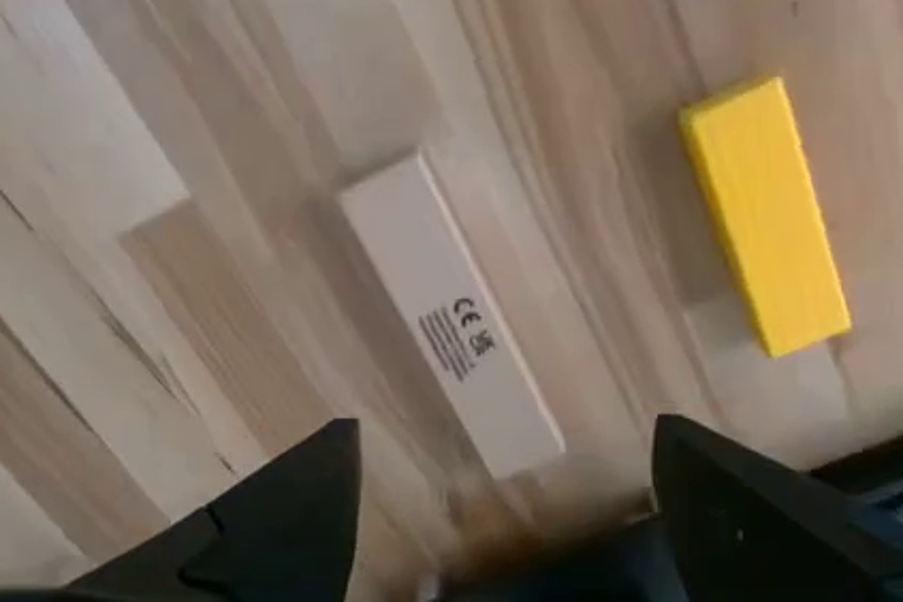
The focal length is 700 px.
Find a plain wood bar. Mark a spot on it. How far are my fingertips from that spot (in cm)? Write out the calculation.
Where the fingertips would meet: pixel (516, 445), depth: about 10.9 cm
Plain wood bar: pixel (451, 342), depth: about 25.2 cm
Forward = object depth - fingertip depth = 25.2 - 10.9 = 14.3 cm
Right of the fingertips: about -1.0 cm
Down from the fingertips: about -1.3 cm
Distance = sqrt(forward^2 + right^2 + down^2) = sqrt(14.3^2 + (-1.0)^2 + (-1.3)^2) = 14.4 cm
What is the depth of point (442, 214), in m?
0.233
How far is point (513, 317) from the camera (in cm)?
25.0
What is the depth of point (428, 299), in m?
0.247
